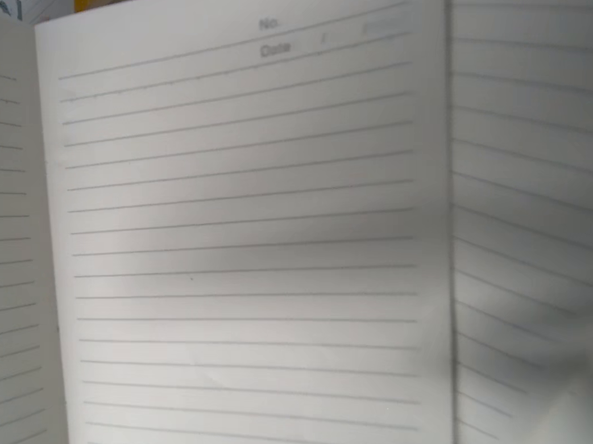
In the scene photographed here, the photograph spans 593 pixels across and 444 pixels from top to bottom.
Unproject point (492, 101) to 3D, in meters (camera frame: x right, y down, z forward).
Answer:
(0.055, -0.033, 0.139)

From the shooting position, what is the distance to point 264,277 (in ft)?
0.514

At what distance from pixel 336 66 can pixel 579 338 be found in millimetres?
106

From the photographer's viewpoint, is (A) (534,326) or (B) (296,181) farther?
(B) (296,181)

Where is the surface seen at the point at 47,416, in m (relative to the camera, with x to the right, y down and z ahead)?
(-0.115, 0.085, 0.150)

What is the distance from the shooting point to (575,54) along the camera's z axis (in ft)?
0.429

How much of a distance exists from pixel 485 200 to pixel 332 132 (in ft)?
0.170

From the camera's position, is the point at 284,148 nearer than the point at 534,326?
No

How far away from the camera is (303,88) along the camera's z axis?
0.155m

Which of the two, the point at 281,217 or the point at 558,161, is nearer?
the point at 558,161

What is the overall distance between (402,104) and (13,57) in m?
0.159

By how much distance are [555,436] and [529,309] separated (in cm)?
3.5

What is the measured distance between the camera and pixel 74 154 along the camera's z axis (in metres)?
0.157

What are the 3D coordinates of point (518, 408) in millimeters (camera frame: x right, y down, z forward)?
(64, 54, 136)

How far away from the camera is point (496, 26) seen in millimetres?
139

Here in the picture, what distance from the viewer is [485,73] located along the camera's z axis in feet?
0.459

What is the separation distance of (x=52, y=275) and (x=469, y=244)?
0.167 m

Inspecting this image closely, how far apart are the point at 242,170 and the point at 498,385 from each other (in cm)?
10.9

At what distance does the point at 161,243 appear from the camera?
6.21 inches

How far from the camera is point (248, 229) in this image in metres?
0.157

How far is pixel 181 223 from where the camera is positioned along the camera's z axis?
0.158m
